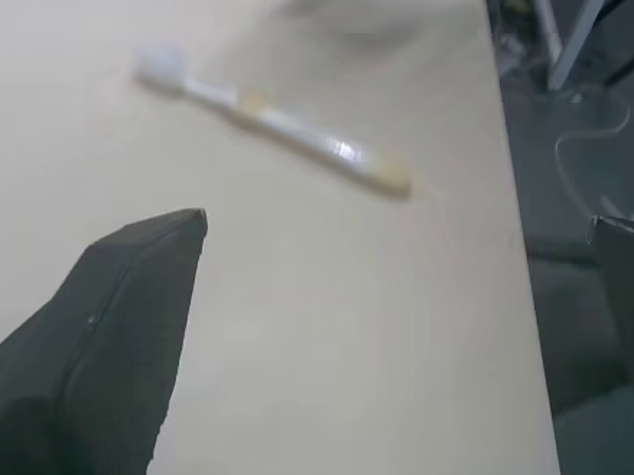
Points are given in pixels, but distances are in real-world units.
How much distance lies between pixel (9,341) and pixel (621,327), point to point? ~8.5 centimeters
Let me know the depth of the toothbrush @ (267,117). It may not be in the frame, in which case answer 'missing'. ~32.7 centimeters
Roughly how far is pixel (431,197) from pixel (501,178) in the actual scene? ~4.9 centimeters
